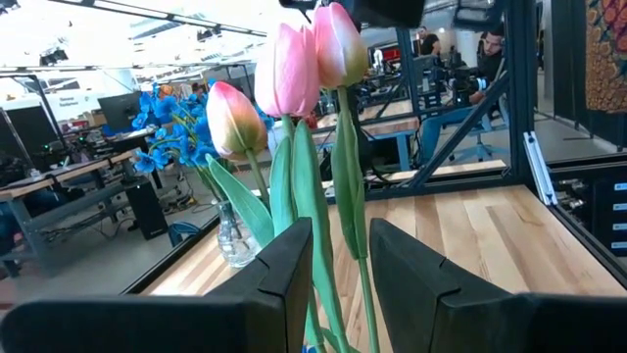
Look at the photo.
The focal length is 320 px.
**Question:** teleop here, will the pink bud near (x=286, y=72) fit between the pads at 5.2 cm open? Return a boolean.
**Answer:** true

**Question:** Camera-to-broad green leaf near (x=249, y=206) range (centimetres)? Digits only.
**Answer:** 16.3

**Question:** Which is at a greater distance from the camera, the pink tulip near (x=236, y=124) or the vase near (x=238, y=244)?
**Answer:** vase

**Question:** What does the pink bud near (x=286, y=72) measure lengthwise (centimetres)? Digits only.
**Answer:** 4.3

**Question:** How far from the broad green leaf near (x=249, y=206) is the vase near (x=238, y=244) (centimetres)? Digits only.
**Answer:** 41.3

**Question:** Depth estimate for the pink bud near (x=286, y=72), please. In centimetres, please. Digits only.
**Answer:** 14.6

